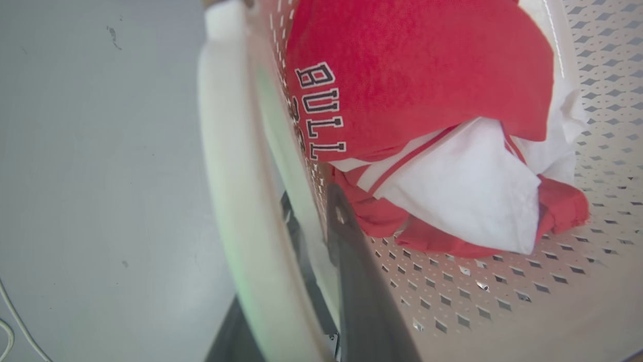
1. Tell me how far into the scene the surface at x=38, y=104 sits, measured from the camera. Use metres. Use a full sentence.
The distance from the camera to the surface at x=38, y=104 is 0.411 metres.
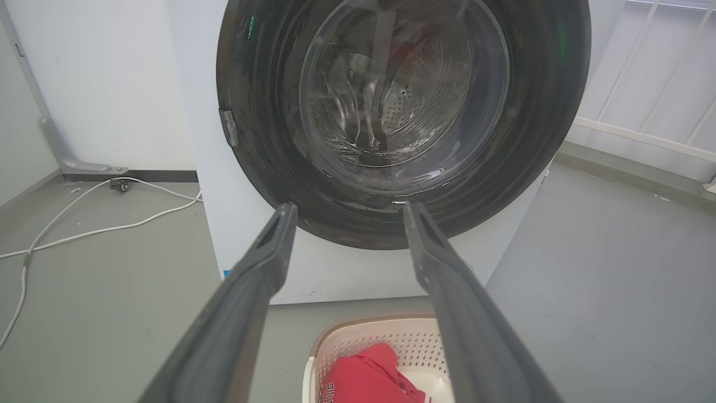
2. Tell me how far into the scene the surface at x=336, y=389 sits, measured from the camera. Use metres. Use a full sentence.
The distance from the camera to the surface at x=336, y=389 is 0.428 metres.
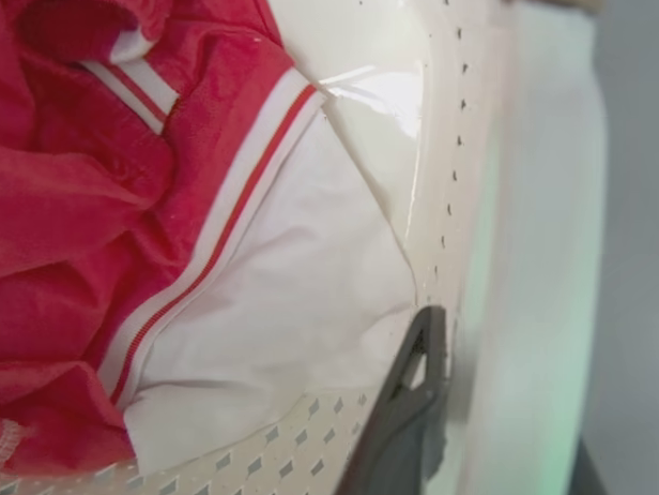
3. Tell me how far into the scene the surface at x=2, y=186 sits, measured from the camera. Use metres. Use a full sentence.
The distance from the camera to the surface at x=2, y=186 is 0.199 metres.
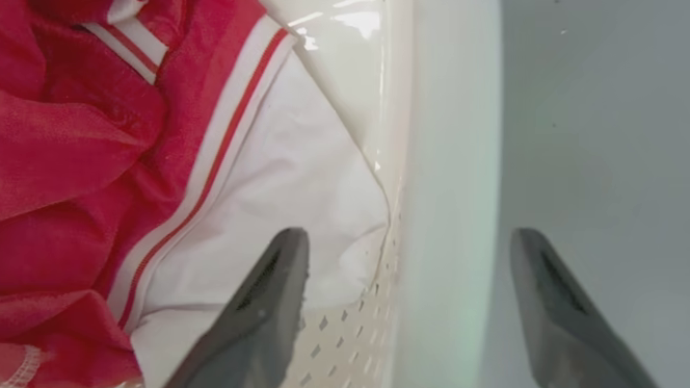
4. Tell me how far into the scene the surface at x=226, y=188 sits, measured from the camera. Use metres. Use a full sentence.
The distance from the camera to the surface at x=226, y=188 is 0.247 metres.
